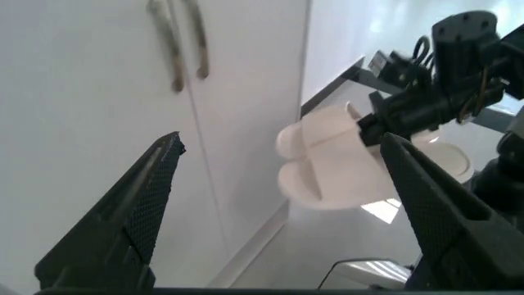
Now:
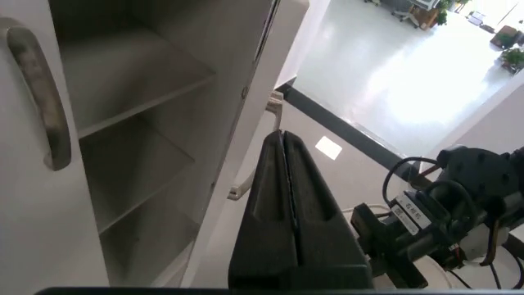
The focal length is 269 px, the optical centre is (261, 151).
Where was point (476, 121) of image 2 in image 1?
out of view
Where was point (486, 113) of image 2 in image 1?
out of view
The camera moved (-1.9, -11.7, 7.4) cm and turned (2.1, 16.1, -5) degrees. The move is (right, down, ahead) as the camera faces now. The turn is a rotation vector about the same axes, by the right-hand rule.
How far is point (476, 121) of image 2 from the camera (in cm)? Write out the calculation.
In image 1: out of view, so can't triangulate
Estimated depth ≈ 109.1 cm
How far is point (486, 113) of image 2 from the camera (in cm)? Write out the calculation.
In image 1: out of view, so can't triangulate
Estimated depth ≈ 104.8 cm
